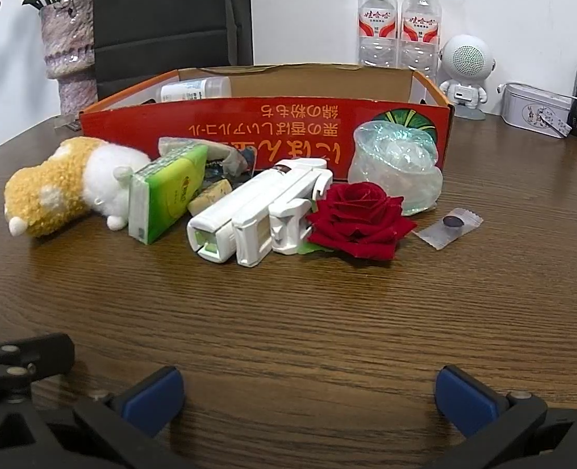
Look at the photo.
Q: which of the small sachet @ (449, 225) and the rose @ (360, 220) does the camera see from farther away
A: The small sachet
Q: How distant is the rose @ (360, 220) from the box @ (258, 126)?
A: 13.6 centimeters
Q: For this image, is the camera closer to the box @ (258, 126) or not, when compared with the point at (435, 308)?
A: No
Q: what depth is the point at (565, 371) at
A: 14.2 centimeters
